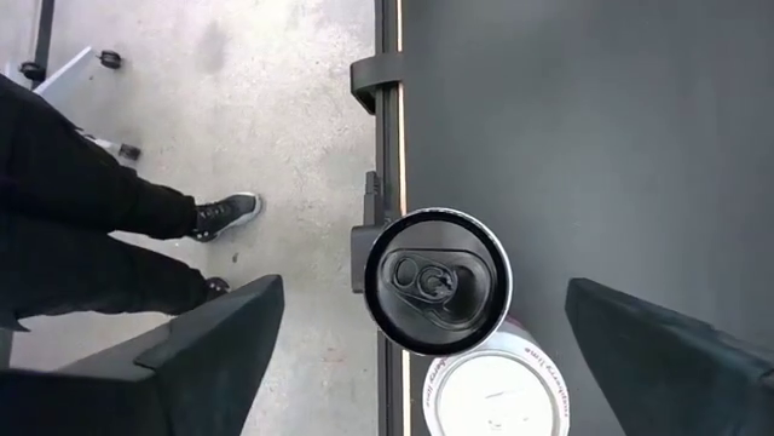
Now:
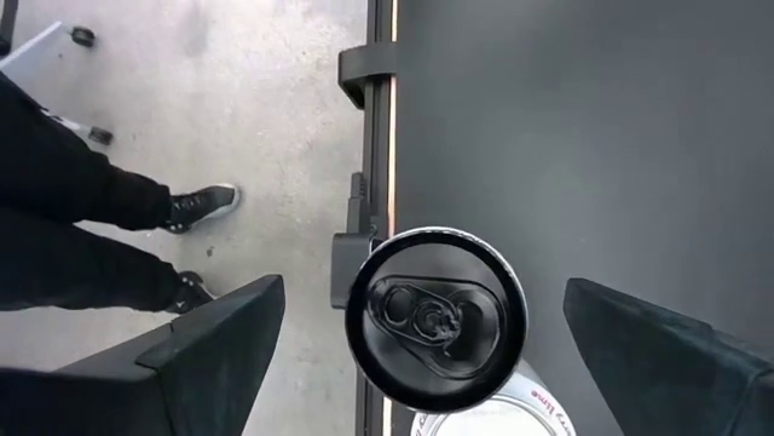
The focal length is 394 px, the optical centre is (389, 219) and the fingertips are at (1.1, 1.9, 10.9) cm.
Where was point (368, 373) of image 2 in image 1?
[384, 330]
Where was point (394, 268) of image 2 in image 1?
[401, 242]
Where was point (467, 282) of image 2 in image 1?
[460, 251]
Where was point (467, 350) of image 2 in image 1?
[464, 307]
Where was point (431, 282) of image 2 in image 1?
[431, 252]
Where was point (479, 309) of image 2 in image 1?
[471, 272]
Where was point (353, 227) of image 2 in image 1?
[369, 219]
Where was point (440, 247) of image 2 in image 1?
[437, 223]
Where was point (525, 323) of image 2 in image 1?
[507, 281]
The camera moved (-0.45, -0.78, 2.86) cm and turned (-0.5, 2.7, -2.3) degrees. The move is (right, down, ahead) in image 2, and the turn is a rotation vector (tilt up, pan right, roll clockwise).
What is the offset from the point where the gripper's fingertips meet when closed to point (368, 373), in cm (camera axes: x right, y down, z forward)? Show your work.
Match in image 1: (384, 330)
Lens distortion: small
With the camera's turn undone = (384, 330) rotated by (0.5, -2.7, 2.3) degrees = (361, 326)
Disparity in y = 326 − 373 = -47 px
Pixels from centre = 326 − 219 = 107 px
Depth = (focal length × move down − pixels from centre × move ahead) / disparity = (394 × (-0.78) − 107 × 2.86) / (-47) = (-307.32 − 306.02) / (-47) = -613.34 / (-47) = 13.0 cm
Right of the camera = (x − centre x) × depth / focal length = (368 − 389) × 13.0 / 394 = -0.7 cm
Down from the camera = (y − centre y) × depth / focal length = (373 − 219) × 13.0 / 394 = 5.1 cm
Offset = (right, down, depth) − fingertips = (-0.7, 5.1, 13.0) − (1.1, 1.9, 10.9) = (-1.8, 3.2, 2.1) cm
Between the fingers? no
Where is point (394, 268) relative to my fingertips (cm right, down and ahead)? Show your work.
Match in image 1: (401, 242)
Lens distortion: small
With the camera's turn undone = (401, 242) rotated by (0.5, -2.7, 2.3) degrees = (382, 239)
Disparity in y = 239 − 268 = -29 px
Pixels from centre = 239 − 219 = 20 px
Depth = (focal length × move down − pixels from centre × move ahead) / disparity = (394 × (-0.78) − 20 × 2.86) / (-29) = (-307.32 − 57.2) / (-29) = -364.52 / (-29) = 12.6 cm
Right of the camera = (x − centre x) × depth / focal length = (394 − 389) × 12.6 / 394 = 0.2 cm
Down from the camera = (y − centre y) × depth / focal length = (268 − 219) × 12.6 / 394 = 1.6 cm
Offset = (right, down, depth) − fingertips = (0.2, 1.6, 12.6) − (1.1, 1.9, 10.9) = (-0.9, -0.3, 1.7) cm
Between the fingers? no
